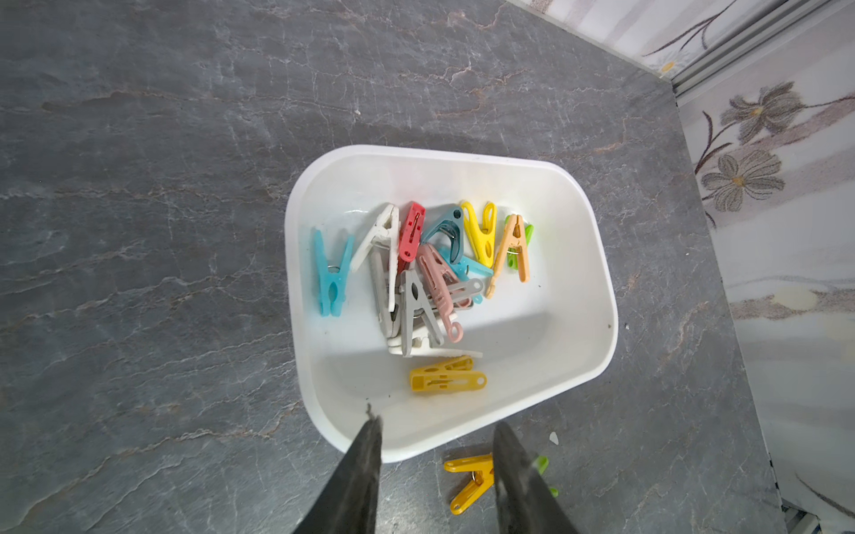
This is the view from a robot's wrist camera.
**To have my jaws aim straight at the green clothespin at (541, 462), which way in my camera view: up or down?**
Down

